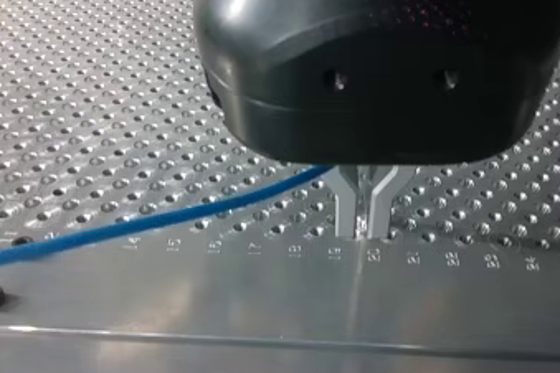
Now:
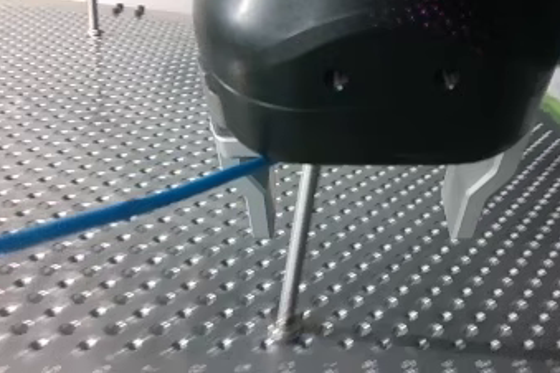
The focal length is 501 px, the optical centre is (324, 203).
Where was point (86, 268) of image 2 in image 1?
[198, 164]
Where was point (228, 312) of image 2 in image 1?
[321, 206]
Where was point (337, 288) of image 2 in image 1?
[422, 190]
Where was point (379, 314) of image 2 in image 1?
[462, 214]
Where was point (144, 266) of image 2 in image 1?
[246, 164]
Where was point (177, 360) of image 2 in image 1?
[278, 241]
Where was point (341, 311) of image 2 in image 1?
[424, 210]
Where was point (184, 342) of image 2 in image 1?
[282, 227]
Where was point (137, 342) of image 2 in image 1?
[243, 225]
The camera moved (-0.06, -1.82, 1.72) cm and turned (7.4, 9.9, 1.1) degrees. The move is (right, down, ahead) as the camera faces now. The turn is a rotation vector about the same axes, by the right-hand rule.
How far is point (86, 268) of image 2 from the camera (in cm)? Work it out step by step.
In image 1: (198, 164)
Lens distortion: small
Without the rotation = (198, 164) rotated by (-7.4, -9.9, -1.1) degrees = (101, 232)
Shift in y = 232 - 268 = -36 px
Pixels from centre = 232 - 203 = 29 px
Depth = (focal length · move down - pixels from centre · move ahead) / shift = (501 · (-1.82) - 29 · 1.72) / (-36) = (-911.82 - 49.88) / (-36) = -961.7 / (-36) = 26.7 cm
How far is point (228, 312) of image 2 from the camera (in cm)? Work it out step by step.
In image 1: (321, 206)
Lens distortion: small
Without the rotation = (321, 206) rotated by (-7.4, -9.9, -1.1) degrees = (234, 273)
Shift in y = 273 - 312 = -39 px
Pixels from centre = 273 - 203 = 70 px
Depth = (focal length · move down - pixels from centre · move ahead) / shift = (501 · (-1.82) - 70 · 1.72) / (-39) = (-911.82 - 120.4) / (-39) = -1032.22 / (-39) = 26.5 cm
